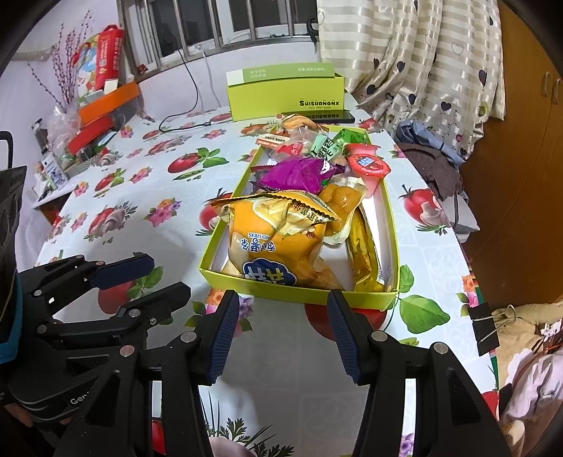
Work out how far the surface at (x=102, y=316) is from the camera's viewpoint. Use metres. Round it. ~0.17 metres
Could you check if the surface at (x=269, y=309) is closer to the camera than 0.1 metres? no
